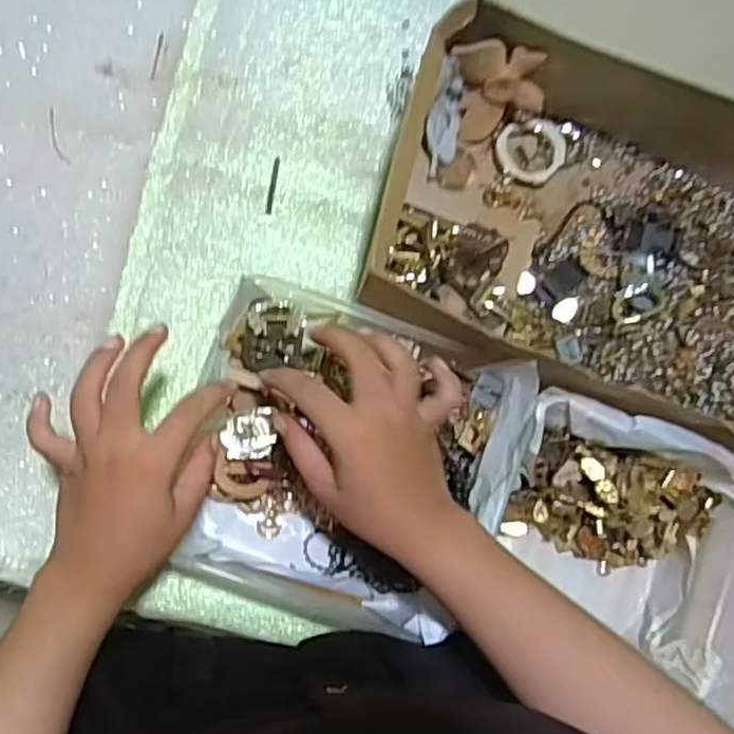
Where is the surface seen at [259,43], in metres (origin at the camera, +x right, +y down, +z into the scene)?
(-0.088, -0.232, 0.579)

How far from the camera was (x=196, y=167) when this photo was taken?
55.1 centimetres

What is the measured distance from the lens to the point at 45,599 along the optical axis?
0.351 metres

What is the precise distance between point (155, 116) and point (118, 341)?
9.02 inches

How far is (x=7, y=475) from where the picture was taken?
480 mm

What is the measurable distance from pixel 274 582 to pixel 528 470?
0.618 ft

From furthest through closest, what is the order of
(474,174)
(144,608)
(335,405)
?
(474,174) → (144,608) → (335,405)

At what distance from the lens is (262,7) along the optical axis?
1.918 ft

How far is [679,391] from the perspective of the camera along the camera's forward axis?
1.786 feet

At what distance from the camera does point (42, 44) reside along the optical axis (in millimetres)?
548

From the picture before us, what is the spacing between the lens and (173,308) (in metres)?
0.524

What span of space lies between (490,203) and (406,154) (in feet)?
0.387

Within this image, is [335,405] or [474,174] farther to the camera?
[474,174]

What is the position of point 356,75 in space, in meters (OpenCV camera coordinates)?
(-0.016, -0.211, 0.590)

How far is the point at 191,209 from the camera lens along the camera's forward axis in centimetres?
54.3

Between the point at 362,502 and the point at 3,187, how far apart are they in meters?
0.349

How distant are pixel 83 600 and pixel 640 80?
461mm

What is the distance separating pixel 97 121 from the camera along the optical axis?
54.3cm

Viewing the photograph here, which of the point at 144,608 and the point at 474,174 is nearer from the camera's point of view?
the point at 144,608

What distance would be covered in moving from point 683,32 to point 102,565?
1.541ft

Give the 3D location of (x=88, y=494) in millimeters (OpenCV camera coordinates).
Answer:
(-153, 71, 370)

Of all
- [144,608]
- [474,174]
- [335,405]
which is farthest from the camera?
[474,174]
